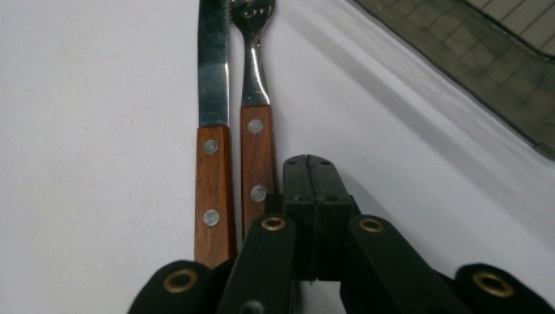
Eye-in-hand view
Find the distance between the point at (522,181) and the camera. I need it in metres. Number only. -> 0.110
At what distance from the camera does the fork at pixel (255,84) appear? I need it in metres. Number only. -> 0.125
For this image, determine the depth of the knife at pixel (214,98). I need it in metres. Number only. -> 0.122
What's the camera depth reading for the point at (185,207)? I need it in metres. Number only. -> 0.111
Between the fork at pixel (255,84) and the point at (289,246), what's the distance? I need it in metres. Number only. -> 0.083
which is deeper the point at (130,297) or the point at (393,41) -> point at (393,41)
